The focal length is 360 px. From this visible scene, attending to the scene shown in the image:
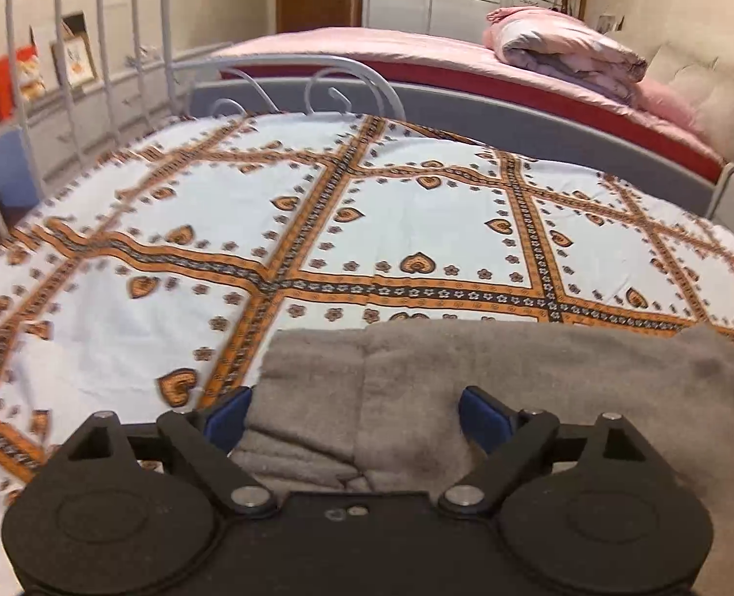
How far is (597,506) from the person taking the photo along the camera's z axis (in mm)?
49

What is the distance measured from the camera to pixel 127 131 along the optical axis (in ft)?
4.70

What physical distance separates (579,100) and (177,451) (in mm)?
1212

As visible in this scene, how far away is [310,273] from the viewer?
25.5 cm

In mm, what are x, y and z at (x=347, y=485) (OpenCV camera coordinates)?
(-6, 62, 110)

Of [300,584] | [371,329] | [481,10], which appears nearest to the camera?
[300,584]

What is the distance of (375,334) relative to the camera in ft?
0.53

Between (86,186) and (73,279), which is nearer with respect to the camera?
(73,279)

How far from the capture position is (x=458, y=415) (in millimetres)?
134

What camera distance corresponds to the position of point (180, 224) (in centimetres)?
28.3

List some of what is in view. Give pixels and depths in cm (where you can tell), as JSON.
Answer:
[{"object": "white metal rail", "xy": [65, 73]}, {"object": "patterned bedsheet", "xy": [270, 210], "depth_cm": 30.8}, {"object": "rolled quilt", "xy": [563, 49], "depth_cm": 85.8}, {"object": "pink cover", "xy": [416, 49], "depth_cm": 97.7}, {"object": "grey fleece pants", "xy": [514, 390], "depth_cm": 16.0}, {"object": "grey footboard", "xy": [514, 117], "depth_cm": 88.0}]

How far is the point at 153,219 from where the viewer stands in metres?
0.29

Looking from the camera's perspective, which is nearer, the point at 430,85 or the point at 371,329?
the point at 371,329

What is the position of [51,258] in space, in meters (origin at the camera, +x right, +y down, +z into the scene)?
(-0.285, -0.038, 0.235)

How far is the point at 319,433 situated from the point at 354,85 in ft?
3.34

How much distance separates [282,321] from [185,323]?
0.06 metres

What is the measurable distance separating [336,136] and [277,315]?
311 millimetres

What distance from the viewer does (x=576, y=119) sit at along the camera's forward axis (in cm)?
87.9
